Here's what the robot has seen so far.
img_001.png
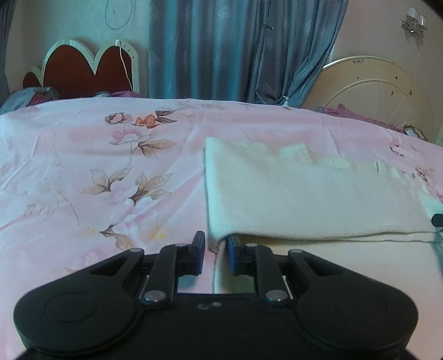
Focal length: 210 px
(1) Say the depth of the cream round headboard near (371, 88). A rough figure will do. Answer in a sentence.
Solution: The cream round headboard near (371, 88) sits about 1252 mm away.
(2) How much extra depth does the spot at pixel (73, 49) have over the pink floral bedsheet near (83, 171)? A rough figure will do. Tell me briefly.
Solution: 859 mm.
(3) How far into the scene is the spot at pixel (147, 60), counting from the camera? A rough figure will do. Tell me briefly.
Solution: Maybe 1241 mm.
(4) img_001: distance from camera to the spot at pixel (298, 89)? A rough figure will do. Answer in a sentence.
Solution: The spot at pixel (298, 89) sits about 1317 mm away.
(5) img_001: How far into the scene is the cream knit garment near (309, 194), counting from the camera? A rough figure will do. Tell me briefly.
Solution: Depth: 202 mm.
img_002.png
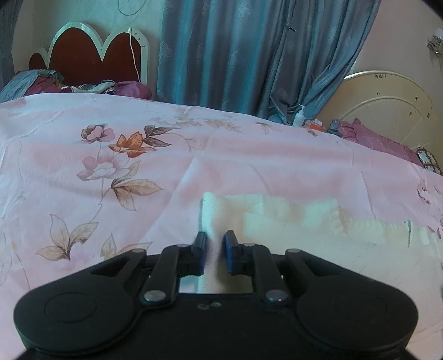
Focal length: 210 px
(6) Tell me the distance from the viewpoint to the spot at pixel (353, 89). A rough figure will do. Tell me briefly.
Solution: Around 1150 mm.
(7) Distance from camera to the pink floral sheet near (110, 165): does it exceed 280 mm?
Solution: no
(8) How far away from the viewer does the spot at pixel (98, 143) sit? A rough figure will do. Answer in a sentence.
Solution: I'd say 221 mm.
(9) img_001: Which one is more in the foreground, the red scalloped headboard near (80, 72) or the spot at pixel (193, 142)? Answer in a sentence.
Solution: The nearer one is the spot at pixel (193, 142).
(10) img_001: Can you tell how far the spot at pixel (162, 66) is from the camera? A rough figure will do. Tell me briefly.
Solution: Approximately 1239 mm.
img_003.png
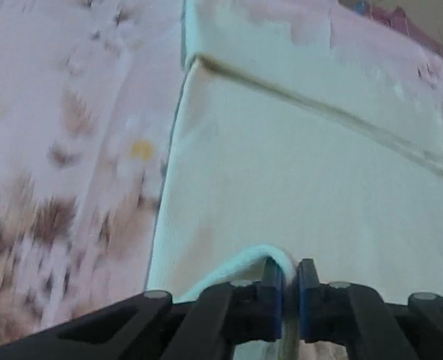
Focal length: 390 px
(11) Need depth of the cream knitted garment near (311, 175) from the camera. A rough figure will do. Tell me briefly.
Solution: Approximately 332 mm.
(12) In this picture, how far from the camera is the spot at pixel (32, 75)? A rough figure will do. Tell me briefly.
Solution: 270 mm or so.
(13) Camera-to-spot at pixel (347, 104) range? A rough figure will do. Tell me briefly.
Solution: Estimated at 426 mm.
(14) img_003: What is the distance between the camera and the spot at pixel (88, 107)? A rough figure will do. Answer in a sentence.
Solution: It's about 277 mm away.
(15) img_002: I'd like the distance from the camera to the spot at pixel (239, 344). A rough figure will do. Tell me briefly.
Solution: Close to 41 mm.
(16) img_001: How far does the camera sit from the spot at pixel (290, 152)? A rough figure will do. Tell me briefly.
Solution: 273 mm from the camera.
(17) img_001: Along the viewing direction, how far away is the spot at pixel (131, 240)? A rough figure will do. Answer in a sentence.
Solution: It's about 155 mm away.
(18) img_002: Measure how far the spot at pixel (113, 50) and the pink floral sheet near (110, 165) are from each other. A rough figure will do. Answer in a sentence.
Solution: My estimate is 1462 mm.
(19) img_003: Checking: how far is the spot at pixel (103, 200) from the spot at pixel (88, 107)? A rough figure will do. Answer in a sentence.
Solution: My estimate is 81 mm.
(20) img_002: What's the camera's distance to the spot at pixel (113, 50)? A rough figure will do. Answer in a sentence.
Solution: The depth is 1102 mm.
